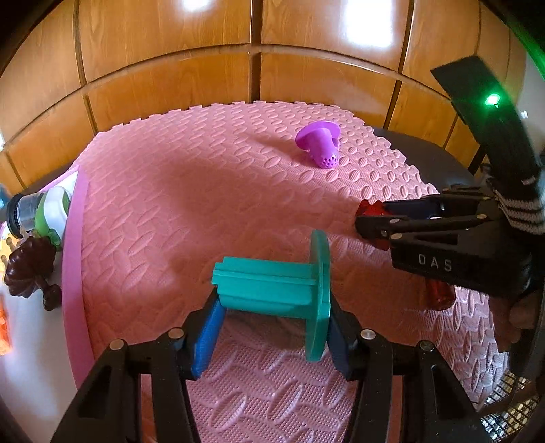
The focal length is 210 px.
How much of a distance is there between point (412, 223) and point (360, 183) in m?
0.126

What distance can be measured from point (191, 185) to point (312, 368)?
18.8cm

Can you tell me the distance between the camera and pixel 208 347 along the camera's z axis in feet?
0.260

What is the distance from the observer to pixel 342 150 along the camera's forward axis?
0.265m

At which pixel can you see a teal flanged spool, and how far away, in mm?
(273,286), 97 mm

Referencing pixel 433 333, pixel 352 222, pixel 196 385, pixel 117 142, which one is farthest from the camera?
pixel 117 142

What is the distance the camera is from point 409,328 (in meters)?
0.118

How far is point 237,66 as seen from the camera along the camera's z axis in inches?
12.40

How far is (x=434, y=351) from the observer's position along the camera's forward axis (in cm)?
5.4

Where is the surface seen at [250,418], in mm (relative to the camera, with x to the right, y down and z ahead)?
(-11, 97, 82)

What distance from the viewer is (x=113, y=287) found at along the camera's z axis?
0.395 ft

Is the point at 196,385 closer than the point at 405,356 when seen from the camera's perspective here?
No

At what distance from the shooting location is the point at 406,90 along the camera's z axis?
0.387 metres

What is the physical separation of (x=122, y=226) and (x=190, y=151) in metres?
0.131

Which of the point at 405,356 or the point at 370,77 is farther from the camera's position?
the point at 370,77

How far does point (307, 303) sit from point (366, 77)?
551 mm

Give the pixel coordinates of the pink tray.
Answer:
[77, 254]

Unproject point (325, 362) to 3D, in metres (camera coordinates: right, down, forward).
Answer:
(0.032, 0.074, 0.106)

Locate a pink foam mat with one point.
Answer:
(204, 204)

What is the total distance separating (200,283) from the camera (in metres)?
0.133
